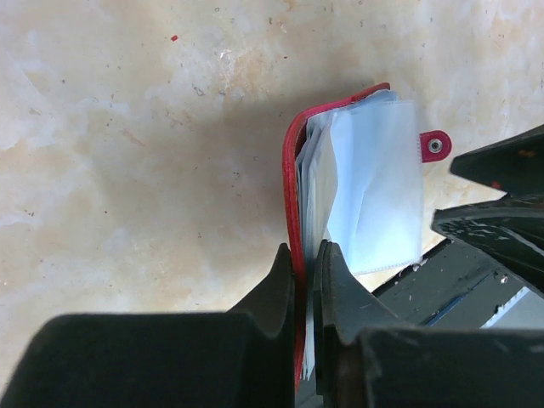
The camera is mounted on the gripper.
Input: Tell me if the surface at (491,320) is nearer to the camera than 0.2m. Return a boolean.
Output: false
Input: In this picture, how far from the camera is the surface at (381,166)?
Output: 18.9cm
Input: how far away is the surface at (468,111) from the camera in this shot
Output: 27.6cm
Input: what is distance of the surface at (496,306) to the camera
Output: 35.0cm
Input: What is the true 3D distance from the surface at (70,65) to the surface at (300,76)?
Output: 11.1cm
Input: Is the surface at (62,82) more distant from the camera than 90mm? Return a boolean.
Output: true
